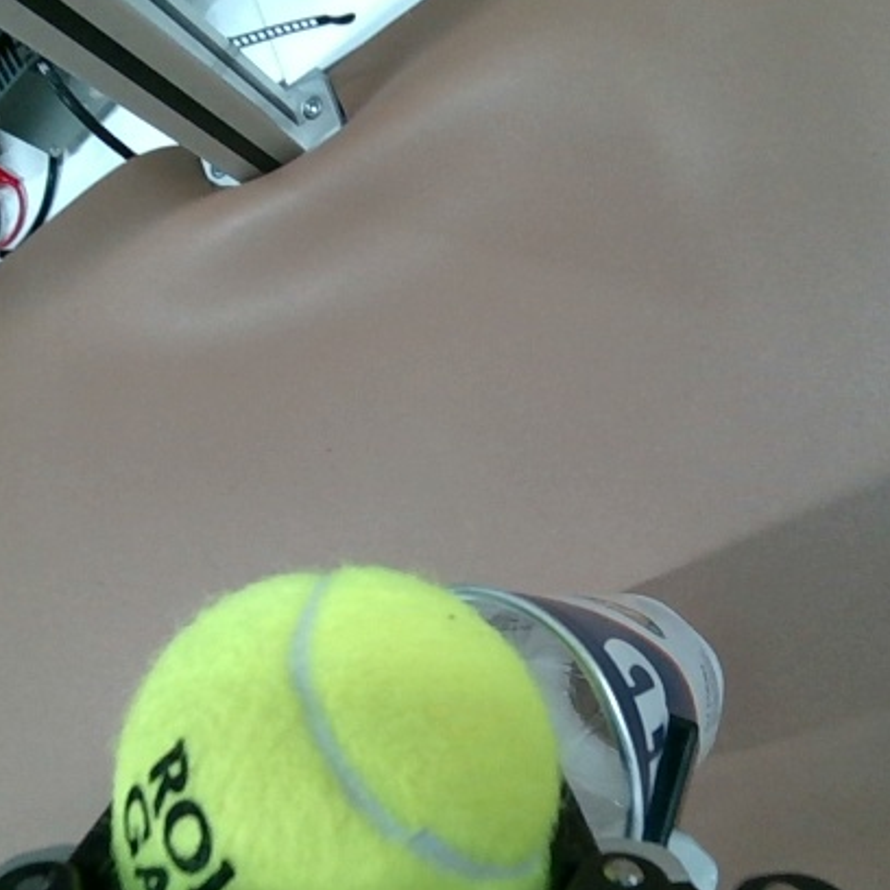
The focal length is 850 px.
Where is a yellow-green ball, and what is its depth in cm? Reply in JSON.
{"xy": [341, 771], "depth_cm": 10.3}
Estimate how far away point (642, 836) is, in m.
0.16
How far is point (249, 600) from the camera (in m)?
0.12
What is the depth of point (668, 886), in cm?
10.8
